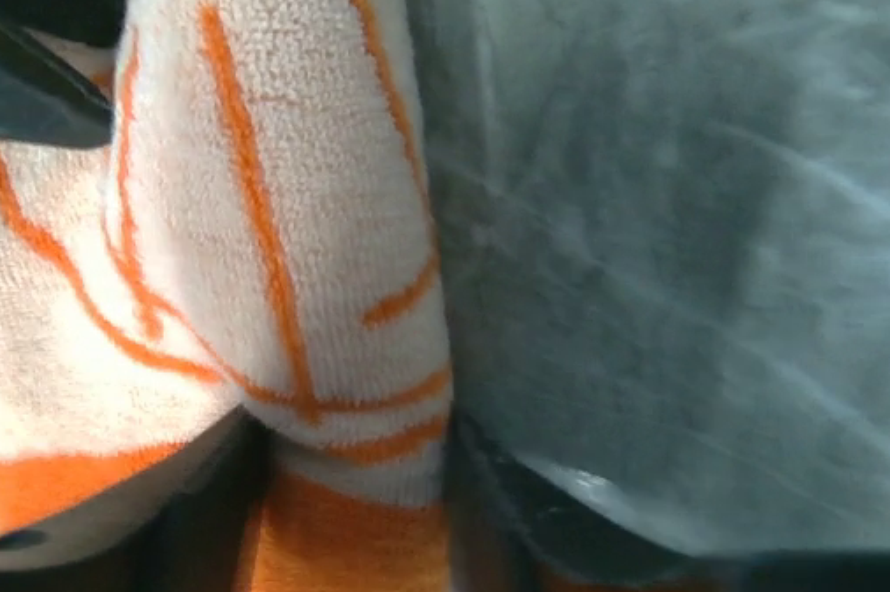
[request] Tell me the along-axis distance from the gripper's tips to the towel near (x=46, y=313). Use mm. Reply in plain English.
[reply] Depth-wise, along the approach, the towel near (x=46, y=313) lies in front of the fingers by 20 mm.
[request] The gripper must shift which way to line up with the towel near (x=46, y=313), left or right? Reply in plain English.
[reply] Horizontally, the towel near (x=46, y=313) is offset from the gripper to the left.
